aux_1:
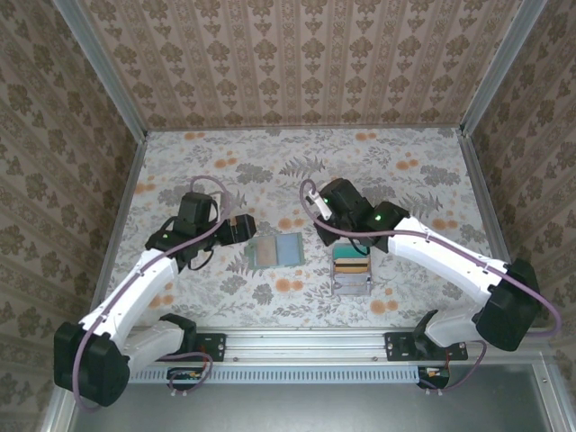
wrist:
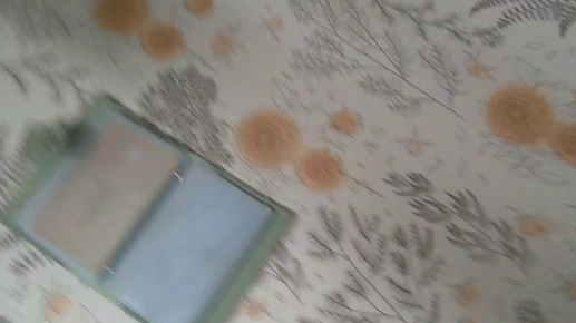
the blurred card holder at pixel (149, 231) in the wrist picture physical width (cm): 10.5
